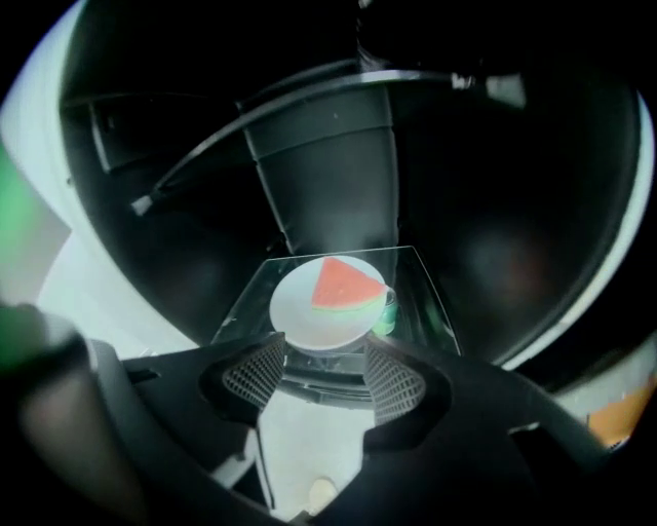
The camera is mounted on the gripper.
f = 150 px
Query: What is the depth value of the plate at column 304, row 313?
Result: 17.8 cm.
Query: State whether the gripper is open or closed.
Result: Open
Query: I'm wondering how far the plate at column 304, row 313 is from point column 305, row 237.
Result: 22.7 cm.
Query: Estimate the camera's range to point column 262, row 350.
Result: 7.4 cm.
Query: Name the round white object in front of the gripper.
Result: A plate
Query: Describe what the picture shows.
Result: A black gripper with textured finger pads is in front of a white plate with a red triangular watermelon slice on it, with a large dark rounded opening rimmed in white behind.
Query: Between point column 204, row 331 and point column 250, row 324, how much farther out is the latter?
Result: 7.4 cm.
